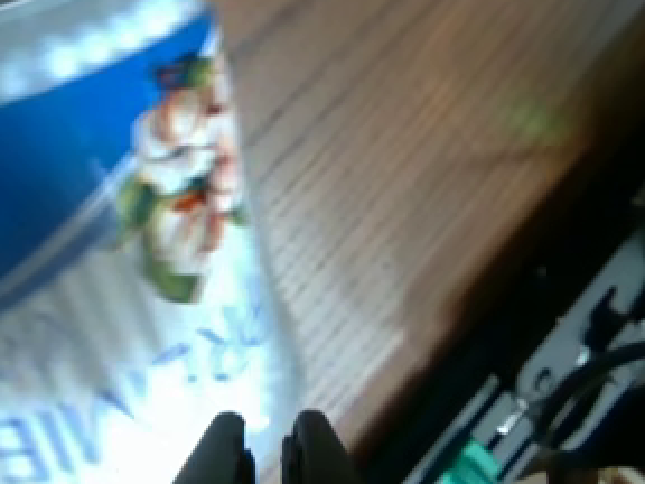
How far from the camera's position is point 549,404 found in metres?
0.278

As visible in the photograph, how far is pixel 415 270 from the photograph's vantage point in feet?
0.810

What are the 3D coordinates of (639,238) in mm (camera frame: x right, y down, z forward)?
(112, -2, 269)

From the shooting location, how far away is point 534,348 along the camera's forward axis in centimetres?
26.2

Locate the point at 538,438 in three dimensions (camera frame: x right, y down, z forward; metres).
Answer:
(0.082, 0.074, 0.290)

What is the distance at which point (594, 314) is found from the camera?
0.271 m

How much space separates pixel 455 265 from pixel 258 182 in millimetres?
93

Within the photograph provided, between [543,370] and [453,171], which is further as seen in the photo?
[543,370]

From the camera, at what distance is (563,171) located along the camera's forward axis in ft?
0.899

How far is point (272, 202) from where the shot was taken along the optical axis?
0.201 m

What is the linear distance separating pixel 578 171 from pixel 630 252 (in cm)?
3.5

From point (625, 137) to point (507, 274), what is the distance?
0.072 m

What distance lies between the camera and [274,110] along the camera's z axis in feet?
0.622

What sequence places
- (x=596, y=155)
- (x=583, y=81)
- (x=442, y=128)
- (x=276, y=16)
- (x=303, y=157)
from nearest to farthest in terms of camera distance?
(x=276, y=16) → (x=303, y=157) → (x=442, y=128) → (x=583, y=81) → (x=596, y=155)

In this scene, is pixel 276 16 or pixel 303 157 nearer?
pixel 276 16

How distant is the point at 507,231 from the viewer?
0.268 meters

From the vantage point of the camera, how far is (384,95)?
0.687 ft

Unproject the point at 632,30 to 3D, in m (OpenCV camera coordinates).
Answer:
(0.111, -0.077, 0.266)

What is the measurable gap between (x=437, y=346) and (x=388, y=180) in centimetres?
7.6

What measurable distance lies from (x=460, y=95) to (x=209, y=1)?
9.3cm

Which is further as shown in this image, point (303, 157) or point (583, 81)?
point (583, 81)

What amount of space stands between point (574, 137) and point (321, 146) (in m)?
0.114

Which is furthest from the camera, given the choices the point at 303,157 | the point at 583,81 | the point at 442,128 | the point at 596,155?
the point at 596,155
